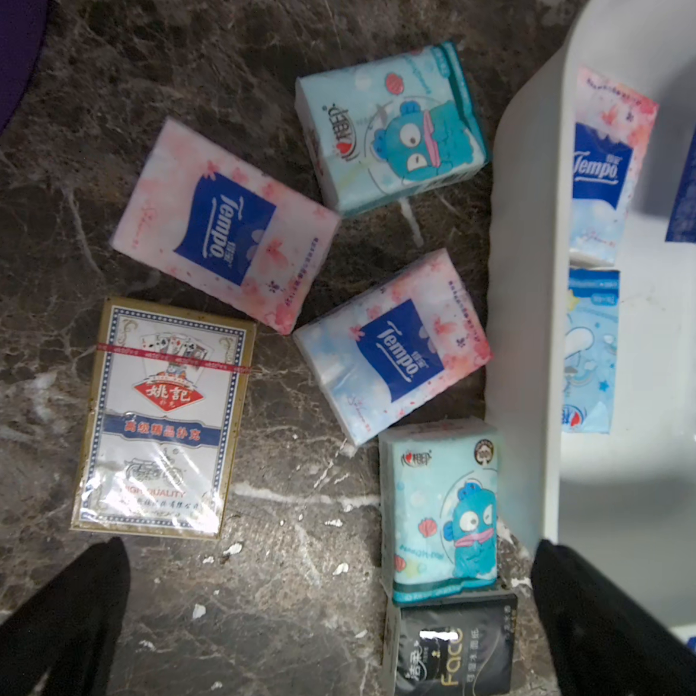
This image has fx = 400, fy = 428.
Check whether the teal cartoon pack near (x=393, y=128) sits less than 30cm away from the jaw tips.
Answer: yes
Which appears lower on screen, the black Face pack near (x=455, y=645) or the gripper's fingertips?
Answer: the black Face pack near (x=455, y=645)
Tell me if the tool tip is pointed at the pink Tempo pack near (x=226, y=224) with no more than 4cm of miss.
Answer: no
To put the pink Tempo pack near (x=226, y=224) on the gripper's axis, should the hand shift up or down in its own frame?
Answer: up
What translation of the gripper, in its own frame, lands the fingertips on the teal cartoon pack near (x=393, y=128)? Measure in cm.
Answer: right 2.3cm; up 8.6cm; forward 12.0cm
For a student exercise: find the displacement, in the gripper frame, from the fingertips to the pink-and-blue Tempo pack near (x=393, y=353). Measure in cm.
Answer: right 2.3cm; up 0.7cm; forward 8.5cm
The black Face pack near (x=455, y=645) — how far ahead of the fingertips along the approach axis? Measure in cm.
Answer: 4.5cm
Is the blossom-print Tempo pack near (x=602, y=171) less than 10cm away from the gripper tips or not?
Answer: no
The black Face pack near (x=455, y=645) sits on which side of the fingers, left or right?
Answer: right
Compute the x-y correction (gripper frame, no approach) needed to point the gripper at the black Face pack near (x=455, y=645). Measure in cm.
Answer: right 5.6cm; down 12.0cm
